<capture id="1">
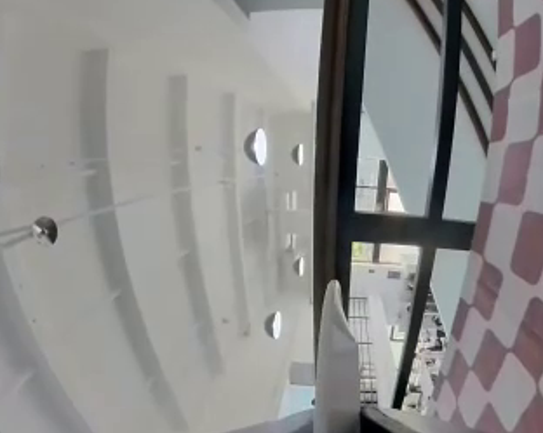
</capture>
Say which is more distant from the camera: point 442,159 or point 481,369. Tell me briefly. Looks like point 442,159.
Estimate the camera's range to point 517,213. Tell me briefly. 23.8 centimeters from the camera.
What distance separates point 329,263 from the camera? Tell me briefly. About 50.0 centimeters from the camera.
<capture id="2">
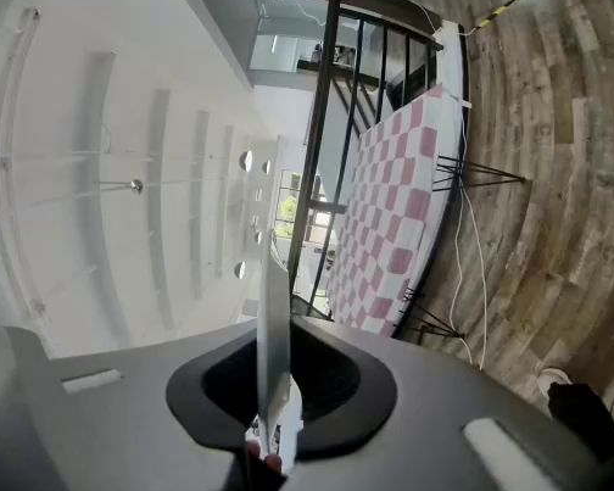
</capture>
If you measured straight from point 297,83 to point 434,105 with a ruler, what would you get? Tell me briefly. Straight line: 354.2 centimeters.
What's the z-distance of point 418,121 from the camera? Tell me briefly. Roughly 42.8 centimeters.
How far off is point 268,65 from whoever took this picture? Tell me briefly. 271.9 centimeters or so.
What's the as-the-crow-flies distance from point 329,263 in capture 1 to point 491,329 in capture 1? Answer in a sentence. It comes to 31.5 centimeters.
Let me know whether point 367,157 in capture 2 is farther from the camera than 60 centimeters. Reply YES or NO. YES.
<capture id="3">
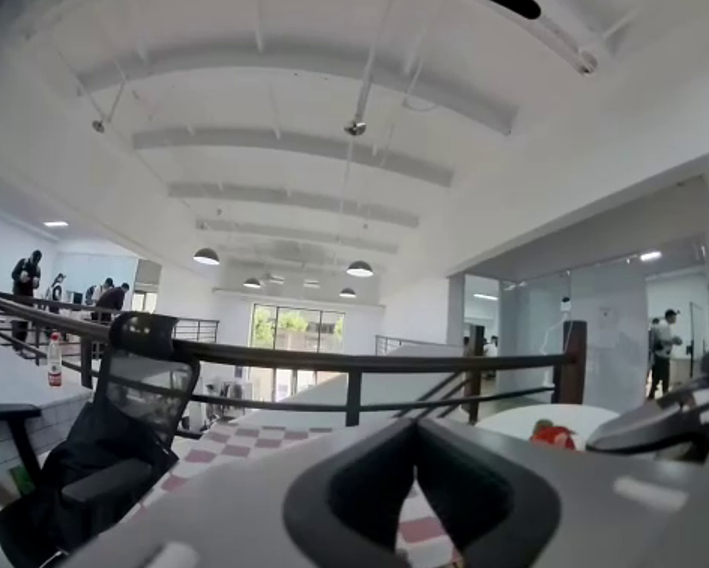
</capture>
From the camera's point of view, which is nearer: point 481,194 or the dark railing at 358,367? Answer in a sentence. The dark railing at 358,367 is closer.
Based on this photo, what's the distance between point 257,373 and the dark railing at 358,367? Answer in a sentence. They're about 544.5 centimeters apart.
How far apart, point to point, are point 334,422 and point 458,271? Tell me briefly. Straight line: 273.3 centimeters.
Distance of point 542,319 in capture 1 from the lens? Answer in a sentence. The camera is 16.2 centimeters from point 542,319 in capture 1.
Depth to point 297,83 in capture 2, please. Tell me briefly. Somewhere near 267.5 centimeters.
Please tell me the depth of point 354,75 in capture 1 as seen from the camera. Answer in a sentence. I'd say 43.8 centimeters.
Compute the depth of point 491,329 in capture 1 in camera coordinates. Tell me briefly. Around 25.5 centimeters.
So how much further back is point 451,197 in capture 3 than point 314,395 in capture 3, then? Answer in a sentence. Depth difference is 131.9 centimeters.
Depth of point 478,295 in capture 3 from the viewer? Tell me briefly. Approximately 410.5 centimeters.
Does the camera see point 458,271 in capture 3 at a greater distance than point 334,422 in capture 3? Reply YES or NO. YES.
